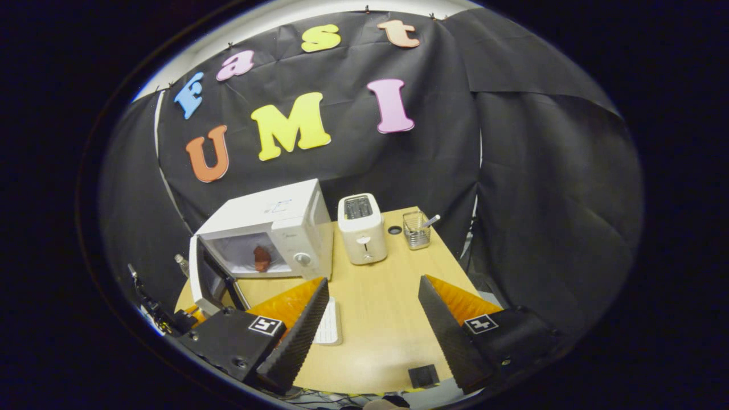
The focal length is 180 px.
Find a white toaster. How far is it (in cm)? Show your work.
Pixel: (360, 221)
Edges: (341, 232), (383, 225)
Apparent size = √((383 − 341)² + (232 − 225)²) = 43 px
Real size ≈ 12.0 cm
Depth = focal length × real size / apparent size = 180 × 12.0 / 43 = 50.2 cm
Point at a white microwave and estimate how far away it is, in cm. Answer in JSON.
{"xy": [274, 221], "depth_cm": 39.5}
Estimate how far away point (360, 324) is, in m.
0.36
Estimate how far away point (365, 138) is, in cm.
74.5
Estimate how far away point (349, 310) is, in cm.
40.1
